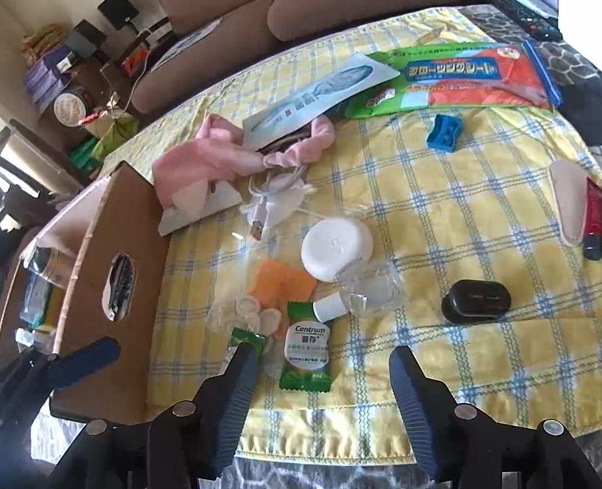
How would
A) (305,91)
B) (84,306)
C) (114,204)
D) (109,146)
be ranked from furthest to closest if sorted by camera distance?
1. (109,146)
2. (305,91)
3. (114,204)
4. (84,306)

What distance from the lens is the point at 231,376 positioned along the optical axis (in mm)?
93

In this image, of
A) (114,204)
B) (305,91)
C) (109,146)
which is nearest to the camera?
(114,204)

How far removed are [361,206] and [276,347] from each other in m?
0.117

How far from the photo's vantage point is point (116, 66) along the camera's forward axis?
3.037ft

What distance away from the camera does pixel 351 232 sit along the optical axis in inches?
7.82

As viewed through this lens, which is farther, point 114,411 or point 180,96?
point 180,96

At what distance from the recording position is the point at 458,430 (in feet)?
0.205

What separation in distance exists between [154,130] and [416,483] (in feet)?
2.123

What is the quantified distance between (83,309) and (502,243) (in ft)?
0.989

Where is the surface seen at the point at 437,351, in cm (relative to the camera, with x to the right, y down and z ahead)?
(7.5, 5.9, 15.2)

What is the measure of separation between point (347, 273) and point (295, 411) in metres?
0.093

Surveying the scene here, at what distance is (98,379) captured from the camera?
0.619 ft

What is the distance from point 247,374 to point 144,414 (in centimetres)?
18.9

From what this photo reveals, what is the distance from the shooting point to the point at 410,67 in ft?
0.889

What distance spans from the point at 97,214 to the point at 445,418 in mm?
283

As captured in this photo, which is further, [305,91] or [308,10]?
[308,10]

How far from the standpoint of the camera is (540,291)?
0.140 meters

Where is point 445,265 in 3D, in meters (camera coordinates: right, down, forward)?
(0.088, 0.012, 0.176)

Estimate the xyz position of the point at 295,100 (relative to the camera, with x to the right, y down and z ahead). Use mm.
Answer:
(-8, -161, 322)

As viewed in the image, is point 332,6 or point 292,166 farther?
point 332,6

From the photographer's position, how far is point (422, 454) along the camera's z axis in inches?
2.59

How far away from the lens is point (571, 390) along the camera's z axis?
103 mm
